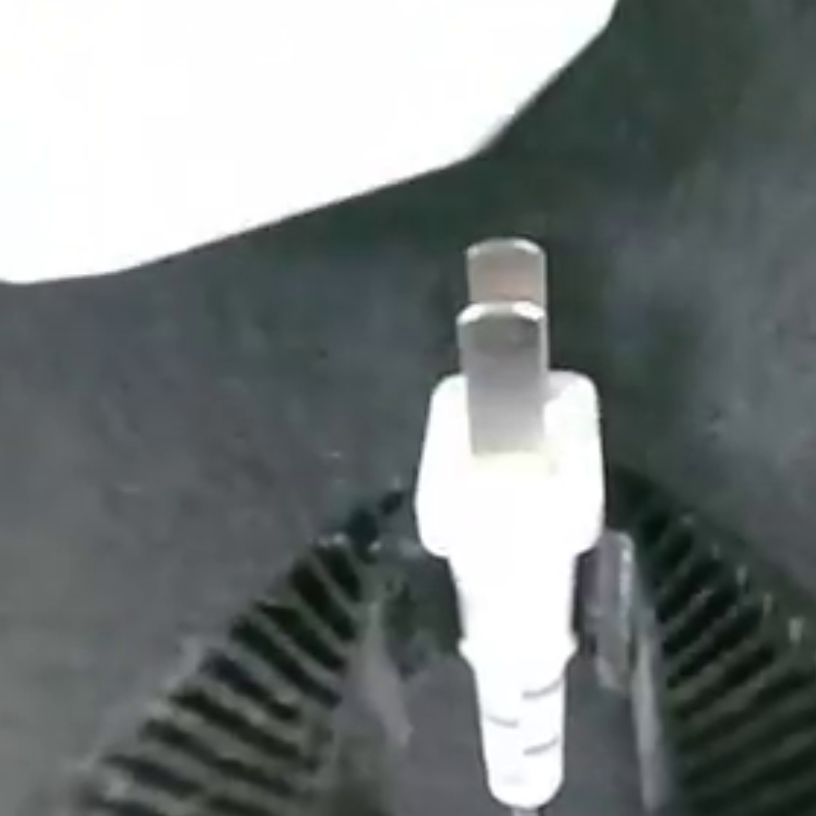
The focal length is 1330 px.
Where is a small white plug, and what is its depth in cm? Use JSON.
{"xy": [507, 507], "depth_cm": 11.0}
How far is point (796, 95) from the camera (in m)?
0.113
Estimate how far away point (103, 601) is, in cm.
15.3
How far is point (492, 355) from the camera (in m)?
0.108
